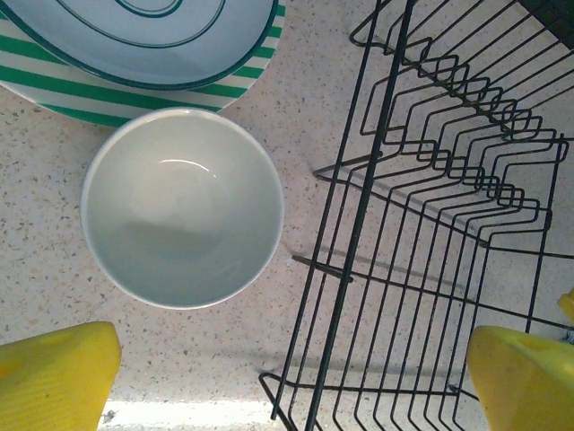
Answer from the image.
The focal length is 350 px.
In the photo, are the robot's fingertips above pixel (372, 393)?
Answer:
Yes
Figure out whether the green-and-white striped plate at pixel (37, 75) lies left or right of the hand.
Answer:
Left
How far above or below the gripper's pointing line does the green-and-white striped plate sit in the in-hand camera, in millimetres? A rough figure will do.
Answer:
Up by 52 mm
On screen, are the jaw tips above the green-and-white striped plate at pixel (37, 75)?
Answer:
No
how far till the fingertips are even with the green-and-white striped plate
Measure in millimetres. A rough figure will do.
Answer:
163 mm
